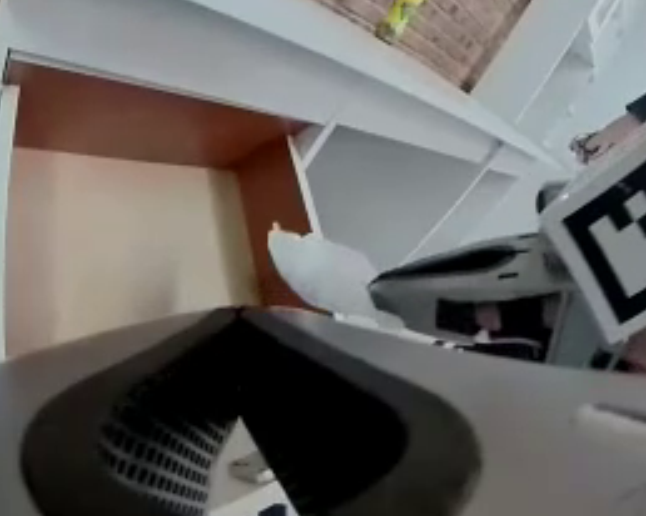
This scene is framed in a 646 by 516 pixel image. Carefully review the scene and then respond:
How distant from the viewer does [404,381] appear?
8.4 centimetres

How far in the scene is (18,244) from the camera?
0.859 ft

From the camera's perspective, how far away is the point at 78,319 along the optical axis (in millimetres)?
294

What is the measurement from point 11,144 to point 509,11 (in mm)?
1999

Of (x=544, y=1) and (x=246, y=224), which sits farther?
(x=544, y=1)

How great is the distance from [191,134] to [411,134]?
0.30 meters

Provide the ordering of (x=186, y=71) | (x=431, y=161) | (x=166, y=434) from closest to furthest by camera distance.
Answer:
(x=166, y=434), (x=186, y=71), (x=431, y=161)

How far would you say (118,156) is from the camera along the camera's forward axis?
34.4cm

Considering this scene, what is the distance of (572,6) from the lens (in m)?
1.31

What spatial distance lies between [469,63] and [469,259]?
67.63 inches

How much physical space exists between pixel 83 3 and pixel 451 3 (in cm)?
145.0

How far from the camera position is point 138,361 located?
0.09m

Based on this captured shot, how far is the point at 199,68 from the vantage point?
247 mm

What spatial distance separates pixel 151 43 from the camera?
208 mm

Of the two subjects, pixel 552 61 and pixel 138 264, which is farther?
pixel 552 61

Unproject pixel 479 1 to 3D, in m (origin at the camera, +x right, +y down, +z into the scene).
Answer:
(0.686, -0.977, 1.290)

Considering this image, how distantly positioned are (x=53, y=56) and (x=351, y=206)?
2.625ft

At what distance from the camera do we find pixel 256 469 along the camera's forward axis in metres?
0.24

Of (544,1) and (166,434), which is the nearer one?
(166,434)

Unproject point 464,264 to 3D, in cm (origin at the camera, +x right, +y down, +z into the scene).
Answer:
(9.3, 0.7, 26.0)

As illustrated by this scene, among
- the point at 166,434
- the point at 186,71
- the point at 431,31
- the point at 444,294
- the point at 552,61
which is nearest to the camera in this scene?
the point at 166,434

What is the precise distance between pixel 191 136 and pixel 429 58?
135.1cm

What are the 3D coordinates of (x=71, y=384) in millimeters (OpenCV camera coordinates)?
(-50, 30, 72)
